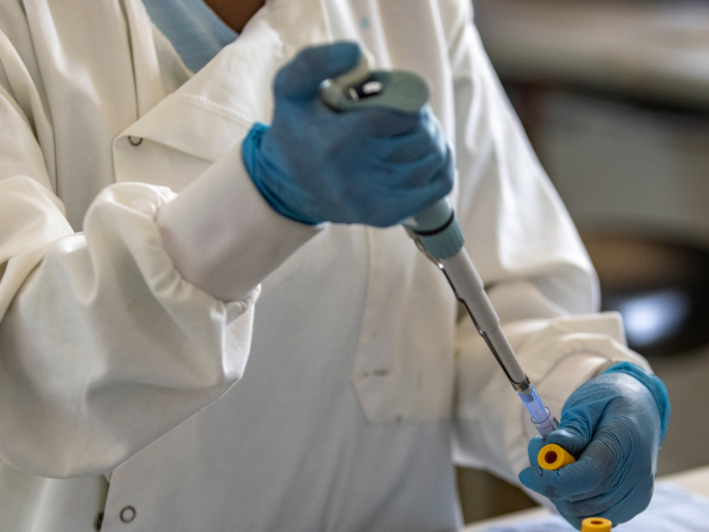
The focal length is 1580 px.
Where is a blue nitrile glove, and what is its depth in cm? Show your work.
Location: (344, 150)
Endpoints: (257, 124), (448, 190)
Apparent size = sqrt((448 - 257)**2 + (190 - 124)**2) = 202 px
Actual size ~ 11.6 cm
Depth = focal length * actual size / apparent size = 1580 * 11.6 / 202 = 90.7 cm
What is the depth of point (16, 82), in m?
1.09
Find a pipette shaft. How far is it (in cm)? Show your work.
Location: (438, 225)
Endpoints: (362, 52), (544, 434)
Apparent size = sqrt((544 - 362)**2 + (434 - 52)**2) = 423 px
Actual size ~ 25.8 cm
Depth = focal length * actual size / apparent size = 1580 * 25.8 / 423 = 96.4 cm
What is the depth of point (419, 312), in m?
1.30
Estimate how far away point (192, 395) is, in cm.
98.7
